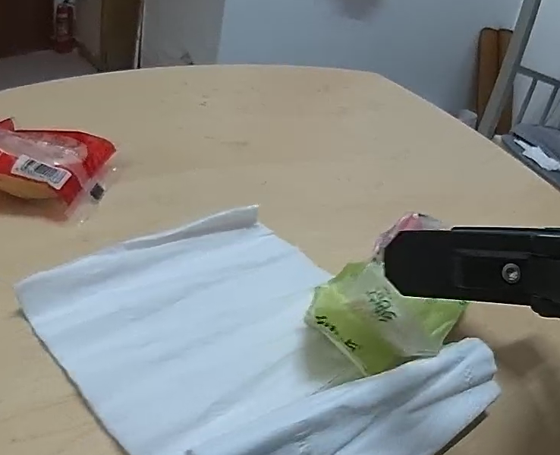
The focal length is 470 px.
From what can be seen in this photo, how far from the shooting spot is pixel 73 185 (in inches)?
8.38

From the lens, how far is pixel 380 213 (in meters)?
0.269

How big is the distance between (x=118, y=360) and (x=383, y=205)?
0.184 meters

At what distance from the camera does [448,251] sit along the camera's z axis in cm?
12.4

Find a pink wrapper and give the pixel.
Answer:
(409, 223)

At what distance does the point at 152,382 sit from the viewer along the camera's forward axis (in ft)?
0.458

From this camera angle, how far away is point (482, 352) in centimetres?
15.9

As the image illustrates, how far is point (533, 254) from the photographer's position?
0.107 metres

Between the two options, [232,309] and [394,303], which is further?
[232,309]

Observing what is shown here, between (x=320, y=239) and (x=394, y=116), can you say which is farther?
(x=394, y=116)

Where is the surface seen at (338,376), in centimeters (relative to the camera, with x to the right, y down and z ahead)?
(2.1, 5.1, 15.7)

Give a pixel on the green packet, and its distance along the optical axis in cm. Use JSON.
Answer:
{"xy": [375, 317], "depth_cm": 15.2}

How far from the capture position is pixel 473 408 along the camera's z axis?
0.489ft

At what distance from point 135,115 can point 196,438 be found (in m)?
0.264

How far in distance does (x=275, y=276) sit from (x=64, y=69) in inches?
129.17

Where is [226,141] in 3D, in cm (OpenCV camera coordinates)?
(-3.4, -5.8, 31.0)

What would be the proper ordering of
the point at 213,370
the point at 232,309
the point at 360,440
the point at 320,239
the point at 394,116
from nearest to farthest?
1. the point at 360,440
2. the point at 213,370
3. the point at 232,309
4. the point at 320,239
5. the point at 394,116

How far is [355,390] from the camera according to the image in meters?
0.132

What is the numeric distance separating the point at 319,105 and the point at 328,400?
0.331 meters
